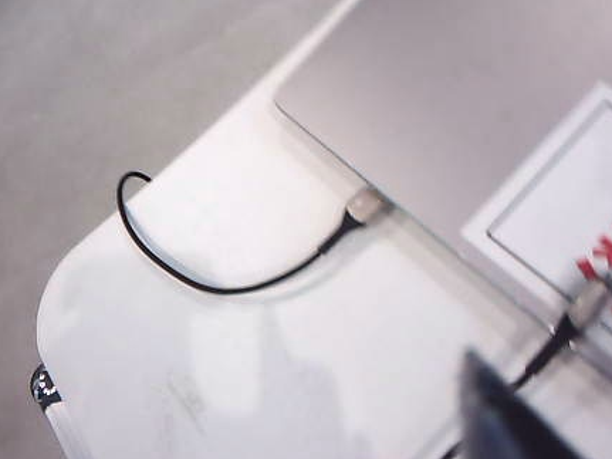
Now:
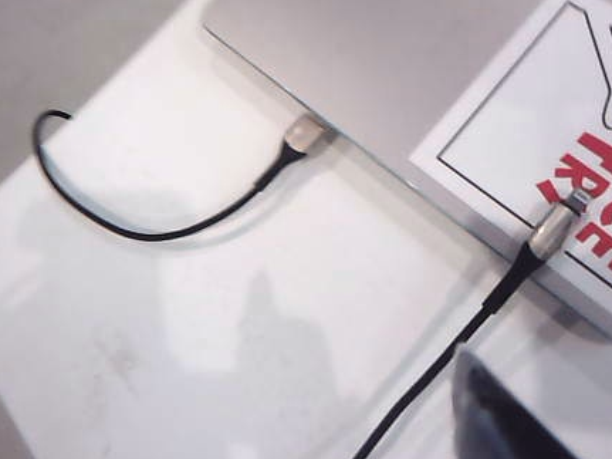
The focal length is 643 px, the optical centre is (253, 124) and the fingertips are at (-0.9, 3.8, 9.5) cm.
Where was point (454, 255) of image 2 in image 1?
[499, 323]
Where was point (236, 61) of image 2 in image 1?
[305, 138]
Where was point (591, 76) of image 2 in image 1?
out of view
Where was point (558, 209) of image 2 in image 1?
[595, 285]
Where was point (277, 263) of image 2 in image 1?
[337, 322]
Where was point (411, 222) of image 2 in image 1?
[460, 291]
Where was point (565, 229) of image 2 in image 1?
[601, 303]
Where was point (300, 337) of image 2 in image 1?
[356, 392]
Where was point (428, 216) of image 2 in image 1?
[476, 286]
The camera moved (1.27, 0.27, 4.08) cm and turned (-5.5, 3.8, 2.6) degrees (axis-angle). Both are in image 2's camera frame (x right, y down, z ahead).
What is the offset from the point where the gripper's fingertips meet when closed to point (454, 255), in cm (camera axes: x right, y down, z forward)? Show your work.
Match in image 1: (499, 323)
Lens distortion: small, but there's too little parallax to triangulate reliably
Depth ≈ 25.1 cm
Right of the camera = (x − centre x) × depth / focal length = (454 − 253) × 25.1 / 643 = 7.8 cm
Down from the camera = (y − centre y) × depth / focal length = (255 − 124) × 25.1 / 643 = 5.1 cm
Offset = (right, down, depth) − fingertips = (7.8, 5.1, 25.1) − (-0.9, 3.8, 9.5) = (8.7, 1.3, 15.6) cm
Between the fingers? no
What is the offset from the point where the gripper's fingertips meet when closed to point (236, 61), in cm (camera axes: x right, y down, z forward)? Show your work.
Match in image 1: (305, 138)
Lens distortion: small
Corrected for the turn = (305, 138) rotated by (5.5, -3.8, -2.6) degrees = (261, 75)
Disparity in x = 261 − 236 = 25 px
Pixels from centre = 261 − 253 = 8 px
Depth = (focal length × move right − pixels from centre × move ahead) / disparity = (643 × 1.27 − 8 × 4.08) / 25 = (816.61 − 32.64) / 25 = 783.97 / 25 = 31.4 cm
Right of the camera = (x − centre x) × depth / focal length = (236 − 253) × 31.4 / 643 = -0.8 cm
Down from the camera = (y − centre y) × depth / focal length = (61 − 124) × 31.4 / 643 = -3.1 cm
Offset = (right, down, depth) − fingertips = (-0.8, -3.1, 31.4) − (-0.9, 3.8, 9.5) = (0.1, -6.9, 21.9) cm
Between the fingers? no
